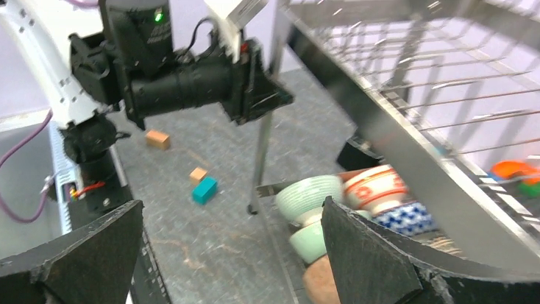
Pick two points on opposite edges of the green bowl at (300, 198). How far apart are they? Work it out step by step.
Real span ~ 10.8 cm
Edge pixels: (278, 208), (342, 183)
Span in the image = sqrt((342 - 278)**2 + (208 - 183)**2) = 69 px
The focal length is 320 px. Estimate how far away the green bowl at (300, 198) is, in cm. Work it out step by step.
Depth = focal length * real span / span in the image = 320 * 10.8 / 69 = 50.1 cm
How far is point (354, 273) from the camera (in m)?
0.108
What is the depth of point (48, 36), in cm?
47.1
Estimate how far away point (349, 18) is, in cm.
36.3
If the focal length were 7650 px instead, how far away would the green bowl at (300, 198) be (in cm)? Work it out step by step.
Depth = focal length * real span / span in the image = 7650 * 10.8 / 69 = 1197.4 cm
